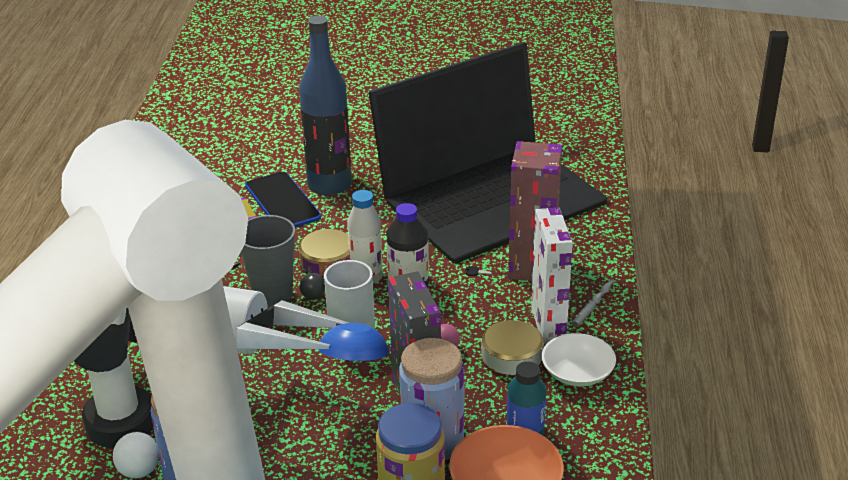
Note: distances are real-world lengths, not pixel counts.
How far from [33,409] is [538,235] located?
72.1cm

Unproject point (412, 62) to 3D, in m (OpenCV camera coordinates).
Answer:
(-0.023, -0.350, 2.461)

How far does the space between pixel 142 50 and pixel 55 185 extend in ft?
2.548

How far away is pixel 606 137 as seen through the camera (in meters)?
2.218

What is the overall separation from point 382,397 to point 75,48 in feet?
8.593

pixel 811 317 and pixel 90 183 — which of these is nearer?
pixel 90 183

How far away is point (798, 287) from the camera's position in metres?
2.890

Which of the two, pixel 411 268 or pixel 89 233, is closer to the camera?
pixel 89 233

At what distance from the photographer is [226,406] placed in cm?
112.4

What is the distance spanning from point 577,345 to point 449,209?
0.384 metres

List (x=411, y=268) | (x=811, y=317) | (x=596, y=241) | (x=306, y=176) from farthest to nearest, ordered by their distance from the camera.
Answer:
(x=811, y=317) → (x=306, y=176) → (x=596, y=241) → (x=411, y=268)

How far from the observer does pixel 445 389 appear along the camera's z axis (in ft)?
4.939

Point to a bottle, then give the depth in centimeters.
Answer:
(365, 233), 182.7 centimeters

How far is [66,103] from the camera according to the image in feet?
11.983

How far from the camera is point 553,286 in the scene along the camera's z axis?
1.702 meters

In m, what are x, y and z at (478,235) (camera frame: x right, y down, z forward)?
(0.086, -0.007, 1.960)

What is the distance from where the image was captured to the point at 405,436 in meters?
1.460

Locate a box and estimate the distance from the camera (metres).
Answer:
[551,273], 1.689 metres

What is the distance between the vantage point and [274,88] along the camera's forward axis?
2.384 meters
